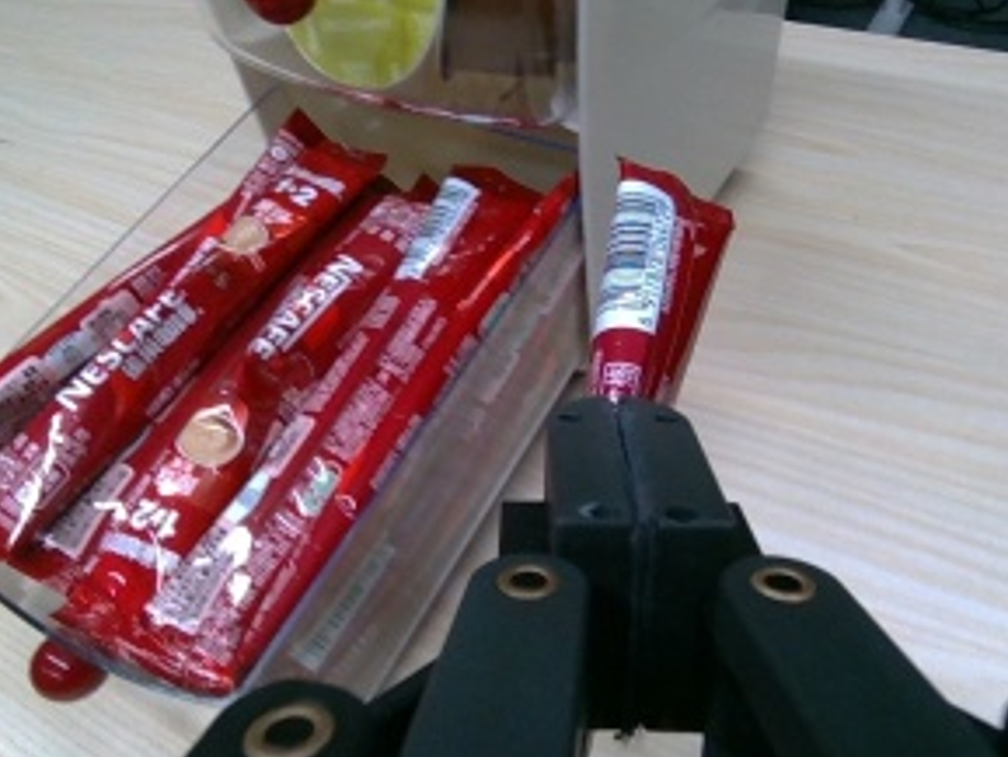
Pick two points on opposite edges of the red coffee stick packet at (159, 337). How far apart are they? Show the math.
Physical size ≈ 2.0 cm
Edges: (136, 314), (193, 371)
Size in pixels = √((193 − 136)² + (371 − 314)²) = 81 px
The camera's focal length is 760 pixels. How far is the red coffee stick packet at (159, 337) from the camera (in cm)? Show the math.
Distance from the camera = focal length × physical size / size in pixels = 760 × 2.0 / 81 = 18.8 cm
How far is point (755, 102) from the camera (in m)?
0.296
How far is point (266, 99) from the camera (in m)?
0.239
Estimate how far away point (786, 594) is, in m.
0.069
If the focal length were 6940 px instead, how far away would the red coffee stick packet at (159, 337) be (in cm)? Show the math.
Distance from the camera = focal length × physical size / size in pixels = 6940 × 2.0 / 81 = 171.4 cm
